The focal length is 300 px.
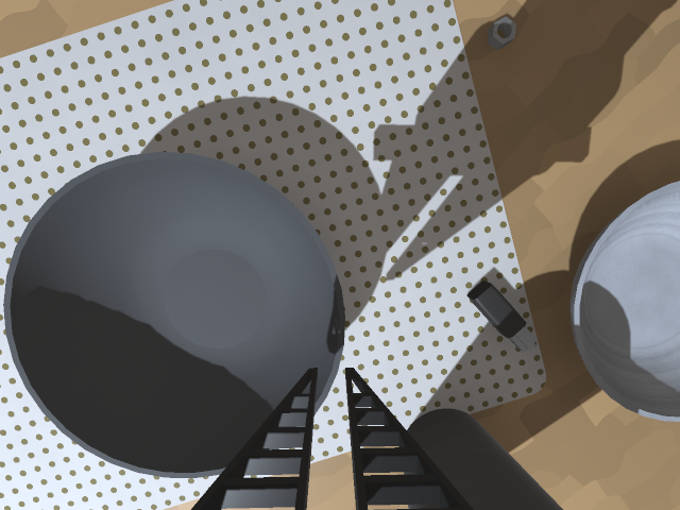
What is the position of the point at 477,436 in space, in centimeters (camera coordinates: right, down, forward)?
(8.0, 10.5, 17.6)

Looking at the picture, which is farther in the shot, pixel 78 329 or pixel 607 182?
pixel 607 182

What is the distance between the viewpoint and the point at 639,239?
193 millimetres

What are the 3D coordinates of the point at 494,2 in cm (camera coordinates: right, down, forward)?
(9.1, -14.9, 17.9)

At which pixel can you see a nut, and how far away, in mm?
(508,32), 177 mm

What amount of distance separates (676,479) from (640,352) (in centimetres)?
10.8

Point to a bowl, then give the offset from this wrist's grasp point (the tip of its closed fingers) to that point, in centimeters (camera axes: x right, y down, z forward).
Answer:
(170, 310), offset (-10.2, -2.2, 4.2)

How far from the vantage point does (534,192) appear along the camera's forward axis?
0.629 ft

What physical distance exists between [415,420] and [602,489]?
148 mm

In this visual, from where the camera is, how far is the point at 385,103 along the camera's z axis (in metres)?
0.183

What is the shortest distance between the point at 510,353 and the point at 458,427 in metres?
0.061

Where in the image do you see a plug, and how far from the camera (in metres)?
[502, 315], 0.186 metres

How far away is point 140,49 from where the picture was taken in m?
0.177

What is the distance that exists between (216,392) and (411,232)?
15.7cm

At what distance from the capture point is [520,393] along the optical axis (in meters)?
0.207

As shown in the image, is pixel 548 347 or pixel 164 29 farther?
pixel 548 347

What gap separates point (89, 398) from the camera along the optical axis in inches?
6.37

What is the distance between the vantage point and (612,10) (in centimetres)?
18.1

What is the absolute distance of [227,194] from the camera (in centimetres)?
16.3
